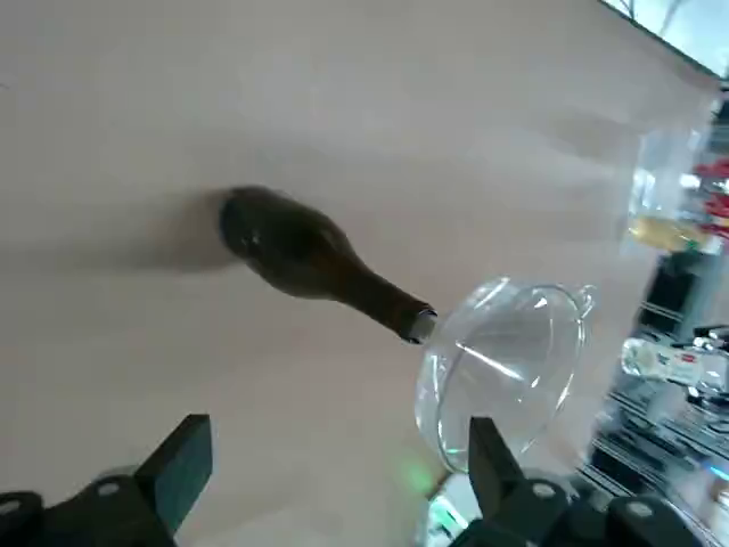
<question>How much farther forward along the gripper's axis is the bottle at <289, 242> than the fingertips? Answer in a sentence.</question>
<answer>The fingertips would draw even with the bottle at <289, 242> after a forward move of 0.24 m.</answer>
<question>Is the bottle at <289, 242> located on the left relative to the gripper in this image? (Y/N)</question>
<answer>Y</answer>
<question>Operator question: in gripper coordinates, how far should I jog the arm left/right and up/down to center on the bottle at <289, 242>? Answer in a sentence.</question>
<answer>To center the bottle at <289, 242> on the tool axis, the gripper moves 0.06 m to the left and 0.05 m up.</answer>
